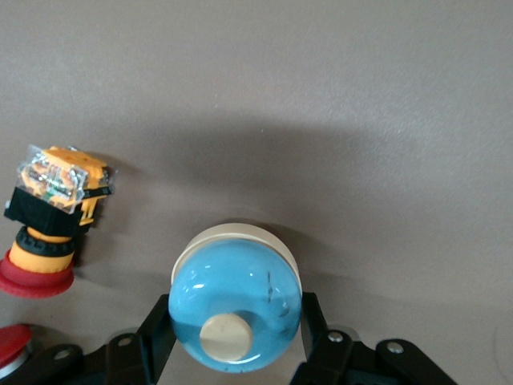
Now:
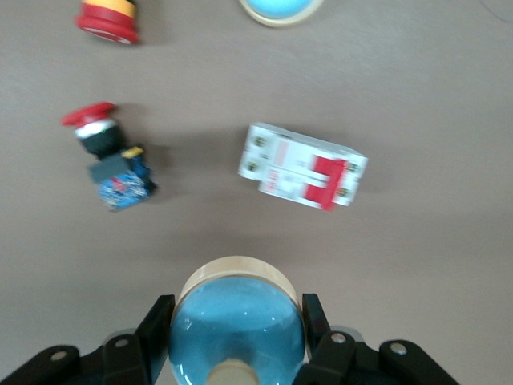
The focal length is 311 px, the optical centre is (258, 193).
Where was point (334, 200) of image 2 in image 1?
out of view
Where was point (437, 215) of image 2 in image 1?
out of view
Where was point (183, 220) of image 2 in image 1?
out of view
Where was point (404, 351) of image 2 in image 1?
on the gripper
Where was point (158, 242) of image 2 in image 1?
out of view
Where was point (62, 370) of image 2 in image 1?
on the gripper
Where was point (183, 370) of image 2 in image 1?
moved
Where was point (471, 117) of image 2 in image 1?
out of view
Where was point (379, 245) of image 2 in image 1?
out of view
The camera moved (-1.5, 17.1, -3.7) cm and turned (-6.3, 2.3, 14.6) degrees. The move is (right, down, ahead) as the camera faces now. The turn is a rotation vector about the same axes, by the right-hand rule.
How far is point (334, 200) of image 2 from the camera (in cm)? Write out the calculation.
In image 1: out of view, so can't triangulate
Depth: about 18.1 cm
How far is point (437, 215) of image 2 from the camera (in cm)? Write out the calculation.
In image 1: out of view, so can't triangulate
Depth: about 25.4 cm
